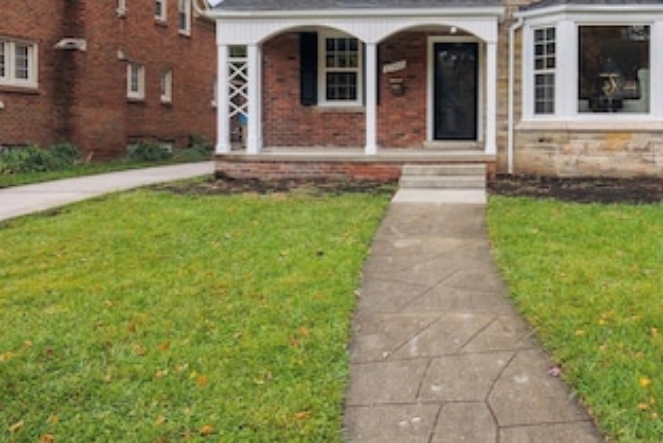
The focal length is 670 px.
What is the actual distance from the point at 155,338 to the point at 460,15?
9.15 meters

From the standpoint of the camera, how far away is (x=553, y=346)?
410cm

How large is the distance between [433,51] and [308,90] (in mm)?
2774

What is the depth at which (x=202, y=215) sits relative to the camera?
8956 mm

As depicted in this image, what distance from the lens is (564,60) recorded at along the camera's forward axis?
38.2 ft

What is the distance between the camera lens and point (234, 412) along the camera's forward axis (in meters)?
3.55

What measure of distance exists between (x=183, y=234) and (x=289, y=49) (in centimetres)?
780

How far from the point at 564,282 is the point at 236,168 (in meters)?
8.66

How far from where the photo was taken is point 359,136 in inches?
566

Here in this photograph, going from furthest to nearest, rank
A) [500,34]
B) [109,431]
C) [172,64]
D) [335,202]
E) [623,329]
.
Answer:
[172,64], [500,34], [335,202], [623,329], [109,431]

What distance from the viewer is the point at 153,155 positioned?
2104cm

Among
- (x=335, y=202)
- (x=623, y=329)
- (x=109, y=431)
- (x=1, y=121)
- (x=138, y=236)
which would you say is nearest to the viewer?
(x=109, y=431)

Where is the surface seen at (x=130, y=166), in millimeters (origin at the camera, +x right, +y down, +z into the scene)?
(-4914, -1442, 18219)

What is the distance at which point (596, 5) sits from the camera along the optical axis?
11.1 m

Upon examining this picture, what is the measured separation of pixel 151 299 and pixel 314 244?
192cm

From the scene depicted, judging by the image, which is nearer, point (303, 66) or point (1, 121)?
point (303, 66)

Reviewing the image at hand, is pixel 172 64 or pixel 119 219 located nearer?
pixel 119 219

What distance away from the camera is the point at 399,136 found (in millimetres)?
14175

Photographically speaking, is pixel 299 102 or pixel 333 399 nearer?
pixel 333 399

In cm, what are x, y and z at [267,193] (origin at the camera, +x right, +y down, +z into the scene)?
(-93, -45, 1091)

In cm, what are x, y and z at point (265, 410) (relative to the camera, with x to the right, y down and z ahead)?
(-30, 94, 355)

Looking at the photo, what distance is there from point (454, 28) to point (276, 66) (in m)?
4.23

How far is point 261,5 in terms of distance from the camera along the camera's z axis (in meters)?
13.2
